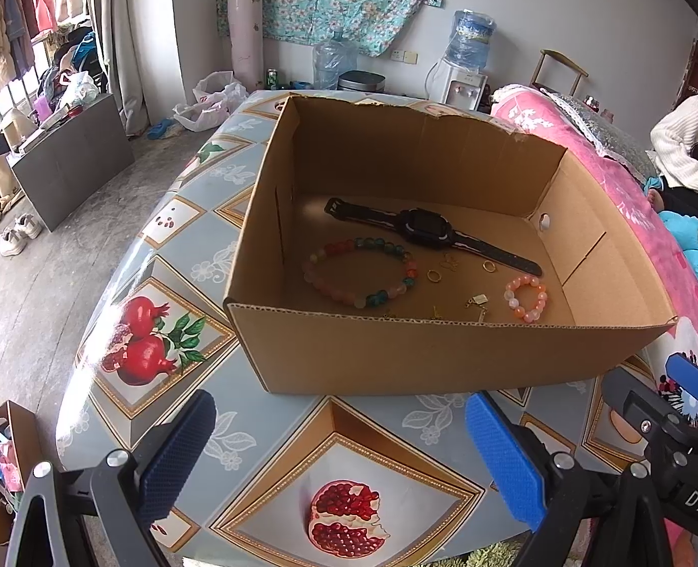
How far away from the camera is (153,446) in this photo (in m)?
0.063

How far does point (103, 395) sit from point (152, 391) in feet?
0.160

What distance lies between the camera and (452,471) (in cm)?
17.3

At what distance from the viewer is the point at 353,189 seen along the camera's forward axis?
323 millimetres

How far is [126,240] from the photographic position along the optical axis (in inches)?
34.17

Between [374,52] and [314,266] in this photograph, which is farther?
[374,52]

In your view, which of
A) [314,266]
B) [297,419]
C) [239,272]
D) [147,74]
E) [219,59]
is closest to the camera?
[239,272]

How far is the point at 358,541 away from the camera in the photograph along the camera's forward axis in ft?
0.471

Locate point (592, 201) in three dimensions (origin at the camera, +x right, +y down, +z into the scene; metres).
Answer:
(0.244, -0.088, 0.235)

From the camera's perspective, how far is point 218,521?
0.139 meters

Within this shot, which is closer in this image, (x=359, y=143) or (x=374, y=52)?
(x=359, y=143)

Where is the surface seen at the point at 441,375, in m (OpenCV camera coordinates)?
(0.054, 0.053, 0.170)

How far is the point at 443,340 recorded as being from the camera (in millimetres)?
130

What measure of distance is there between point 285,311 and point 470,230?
266mm

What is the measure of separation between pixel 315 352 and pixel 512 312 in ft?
0.677

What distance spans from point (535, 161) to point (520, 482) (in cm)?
33.5

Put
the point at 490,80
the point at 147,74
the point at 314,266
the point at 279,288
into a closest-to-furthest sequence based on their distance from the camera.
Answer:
the point at 279,288, the point at 314,266, the point at 147,74, the point at 490,80

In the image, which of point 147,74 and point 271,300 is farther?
point 147,74

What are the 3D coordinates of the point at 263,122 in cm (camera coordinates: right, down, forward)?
(-12.9, -25.2, 42.5)

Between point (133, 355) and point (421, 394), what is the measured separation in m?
0.219

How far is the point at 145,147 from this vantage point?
1.236m

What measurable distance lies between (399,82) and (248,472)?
2121 mm

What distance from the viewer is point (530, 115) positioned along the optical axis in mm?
620
